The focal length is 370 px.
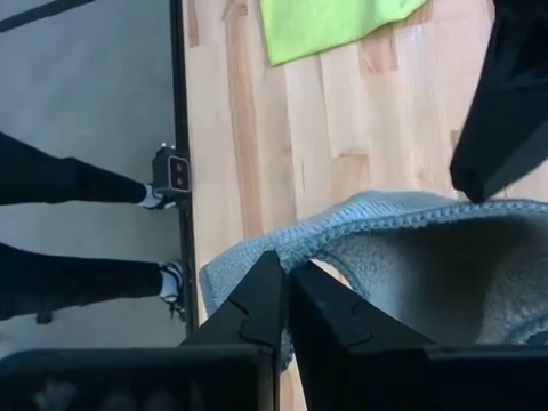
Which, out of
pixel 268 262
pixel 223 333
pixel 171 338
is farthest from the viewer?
pixel 171 338

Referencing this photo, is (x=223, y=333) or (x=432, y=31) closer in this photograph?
(x=223, y=333)

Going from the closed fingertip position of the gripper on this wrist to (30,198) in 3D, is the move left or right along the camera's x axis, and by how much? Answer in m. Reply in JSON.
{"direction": "left", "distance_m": 0.596}

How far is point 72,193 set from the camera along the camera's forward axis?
967mm

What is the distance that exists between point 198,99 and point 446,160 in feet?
1.062

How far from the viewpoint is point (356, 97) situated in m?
0.451

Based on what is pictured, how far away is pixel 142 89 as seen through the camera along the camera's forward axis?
148.4 centimetres

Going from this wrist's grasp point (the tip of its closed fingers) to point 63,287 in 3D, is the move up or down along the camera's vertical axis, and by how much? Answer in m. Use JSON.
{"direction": "down", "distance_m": 0.196}

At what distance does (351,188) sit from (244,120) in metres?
0.164

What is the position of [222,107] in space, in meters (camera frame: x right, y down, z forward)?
(-0.071, -0.131, 0.499)

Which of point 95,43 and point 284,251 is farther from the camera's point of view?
point 95,43

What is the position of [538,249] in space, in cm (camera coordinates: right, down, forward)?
(8.5, 1.4, 12.3)

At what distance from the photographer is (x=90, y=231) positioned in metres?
1.515

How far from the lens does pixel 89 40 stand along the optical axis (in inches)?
62.55

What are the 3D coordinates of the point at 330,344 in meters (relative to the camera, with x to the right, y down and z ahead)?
(0.010, 0.025, 0.068)

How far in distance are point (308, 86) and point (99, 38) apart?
4.865 ft

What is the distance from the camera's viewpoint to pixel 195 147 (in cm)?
50.5

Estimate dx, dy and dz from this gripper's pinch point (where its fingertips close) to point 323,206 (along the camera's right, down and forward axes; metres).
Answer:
(0.054, -0.018, 0.342)

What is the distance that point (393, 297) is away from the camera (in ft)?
0.443

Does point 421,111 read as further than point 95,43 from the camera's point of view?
No

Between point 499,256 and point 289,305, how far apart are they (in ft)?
0.258

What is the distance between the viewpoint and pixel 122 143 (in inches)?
58.56

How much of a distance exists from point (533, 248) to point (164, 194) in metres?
0.410

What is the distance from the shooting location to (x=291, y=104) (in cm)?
47.3

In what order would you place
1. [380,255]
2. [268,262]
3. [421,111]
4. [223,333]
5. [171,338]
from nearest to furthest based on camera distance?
[223,333] → [268,262] → [380,255] → [421,111] → [171,338]

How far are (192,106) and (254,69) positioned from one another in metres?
0.099

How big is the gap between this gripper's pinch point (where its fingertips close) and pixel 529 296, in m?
0.080
